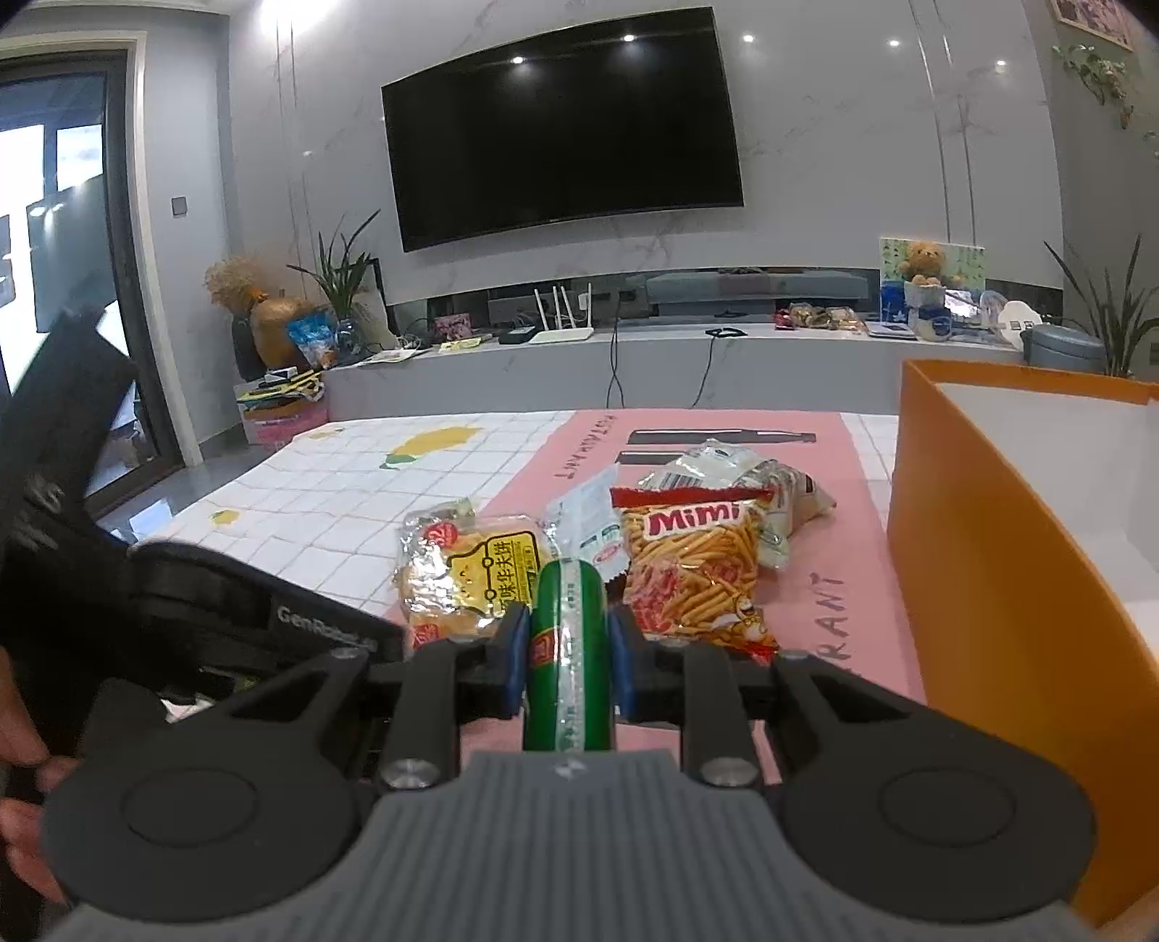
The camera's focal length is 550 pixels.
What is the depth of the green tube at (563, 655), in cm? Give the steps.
Actual span ≈ 1.7 cm
Opposite edges: (529, 655), (609, 655)
Apparent span = 609 - 529 = 80 px
Depth = focal length · actual span / apparent span = 550 · 1.7 / 80 = 11.7 cm
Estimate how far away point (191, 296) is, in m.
2.006
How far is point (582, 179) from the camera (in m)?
1.484
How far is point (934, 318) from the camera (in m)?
1.217
